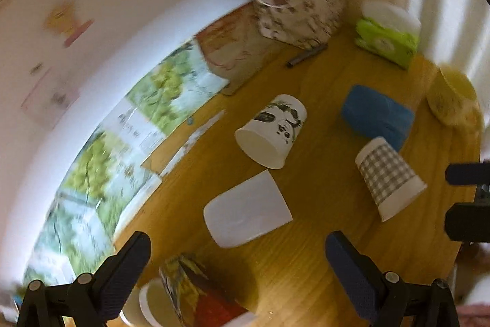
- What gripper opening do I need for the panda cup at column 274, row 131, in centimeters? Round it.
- Approximately 6 centimeters.
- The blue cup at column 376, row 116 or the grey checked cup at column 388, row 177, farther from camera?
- The blue cup is farther.
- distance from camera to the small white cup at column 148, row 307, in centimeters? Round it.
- 19 centimeters, roughly.
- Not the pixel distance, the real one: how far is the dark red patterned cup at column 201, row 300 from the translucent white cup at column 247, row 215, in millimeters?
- Looks like 104 millimeters.
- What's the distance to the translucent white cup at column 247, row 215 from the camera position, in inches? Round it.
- Approximately 9 inches.
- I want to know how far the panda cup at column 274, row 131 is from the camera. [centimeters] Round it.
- 24 centimeters, roughly.
